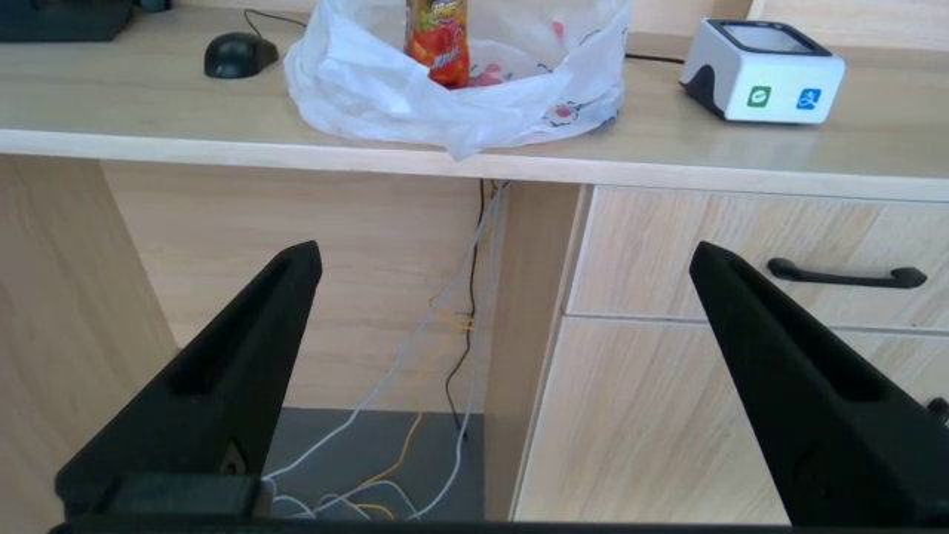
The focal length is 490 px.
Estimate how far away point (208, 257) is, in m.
1.011
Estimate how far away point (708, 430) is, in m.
0.568
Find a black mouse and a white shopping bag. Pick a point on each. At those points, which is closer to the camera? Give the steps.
Black mouse: at (242, 54), depth: about 47.6 cm
White shopping bag: at (541, 97), depth: about 31.0 cm
Comparison: 31.0 < 47.6
Answer: white shopping bag
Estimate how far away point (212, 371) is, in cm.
8.5
